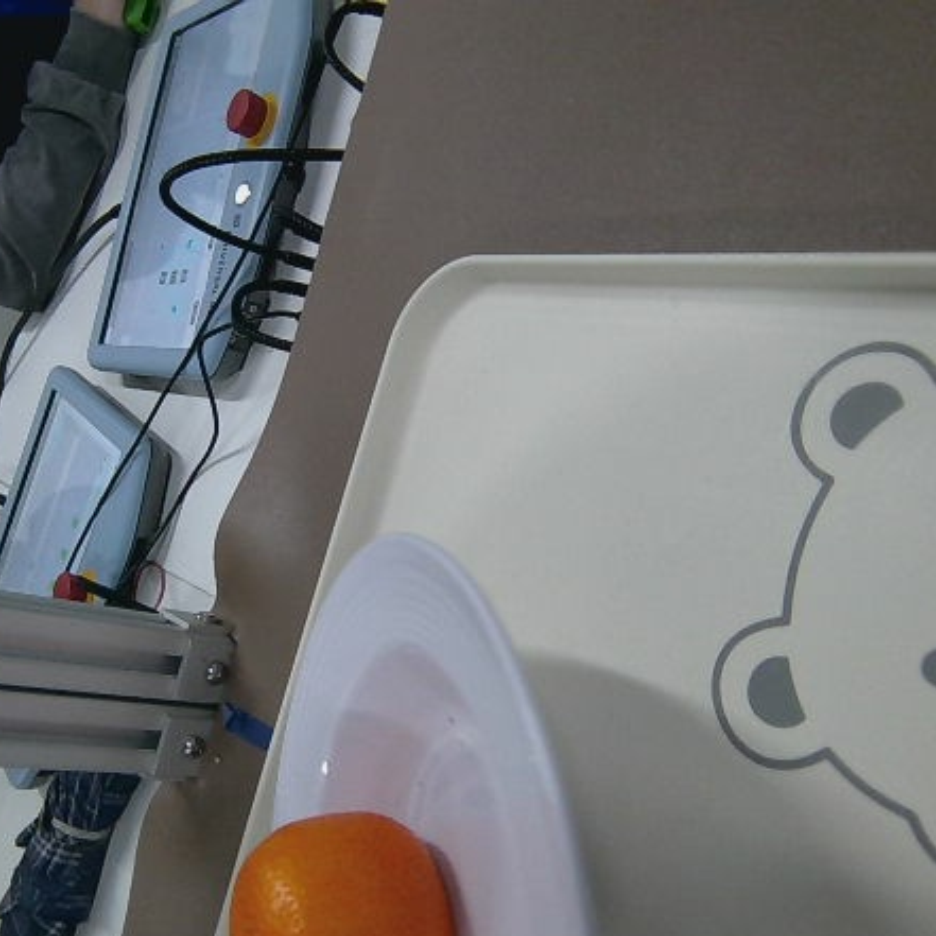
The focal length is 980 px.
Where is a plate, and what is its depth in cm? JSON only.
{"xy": [414, 720], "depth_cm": 26.0}
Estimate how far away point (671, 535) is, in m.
0.267
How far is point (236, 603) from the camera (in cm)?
42.0
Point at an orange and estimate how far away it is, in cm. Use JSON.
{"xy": [338, 907], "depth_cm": 19.5}
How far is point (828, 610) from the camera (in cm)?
23.1
